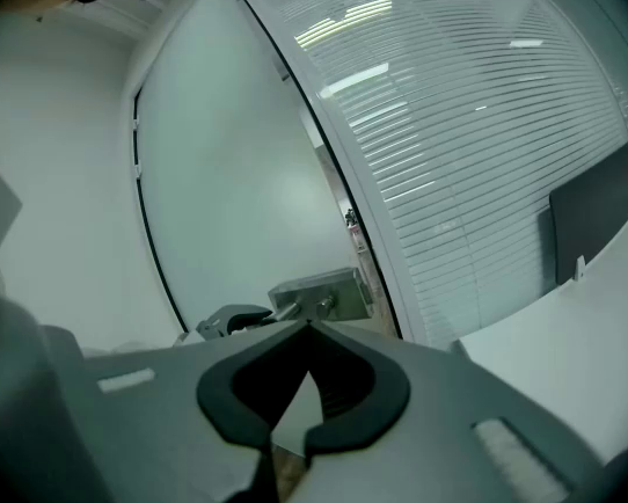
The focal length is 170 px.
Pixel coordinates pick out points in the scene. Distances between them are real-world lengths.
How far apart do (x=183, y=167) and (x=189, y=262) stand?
1.127 feet

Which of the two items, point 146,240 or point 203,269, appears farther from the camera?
point 146,240

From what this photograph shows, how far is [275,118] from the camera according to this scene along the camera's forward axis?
362 mm

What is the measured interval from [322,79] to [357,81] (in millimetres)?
81

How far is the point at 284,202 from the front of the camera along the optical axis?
1.333ft

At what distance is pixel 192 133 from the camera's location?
1.456 feet

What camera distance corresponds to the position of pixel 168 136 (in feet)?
1.58

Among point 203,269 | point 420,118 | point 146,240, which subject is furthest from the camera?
point 146,240

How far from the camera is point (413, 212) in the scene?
325 mm

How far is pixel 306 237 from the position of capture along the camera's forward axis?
0.41 metres

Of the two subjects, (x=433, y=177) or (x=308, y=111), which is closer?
(x=433, y=177)

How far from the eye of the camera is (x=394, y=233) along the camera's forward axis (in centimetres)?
33.3

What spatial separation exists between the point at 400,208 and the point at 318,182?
185 millimetres

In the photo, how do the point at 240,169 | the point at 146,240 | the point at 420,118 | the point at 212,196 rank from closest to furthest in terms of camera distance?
the point at 420,118 → the point at 240,169 → the point at 212,196 → the point at 146,240

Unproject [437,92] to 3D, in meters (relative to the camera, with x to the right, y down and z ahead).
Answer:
(0.271, -0.335, 0.242)

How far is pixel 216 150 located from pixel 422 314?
0.71 meters

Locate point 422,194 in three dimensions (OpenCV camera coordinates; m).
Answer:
(0.221, -0.112, 0.312)

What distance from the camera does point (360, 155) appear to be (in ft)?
1.04

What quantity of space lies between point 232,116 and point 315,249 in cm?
45.2

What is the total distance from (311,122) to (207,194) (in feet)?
1.21

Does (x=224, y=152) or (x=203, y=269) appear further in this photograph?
(x=203, y=269)

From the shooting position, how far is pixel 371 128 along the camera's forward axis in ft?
1.00

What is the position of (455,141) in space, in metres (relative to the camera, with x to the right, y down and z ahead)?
(0.297, -0.219, 0.264)
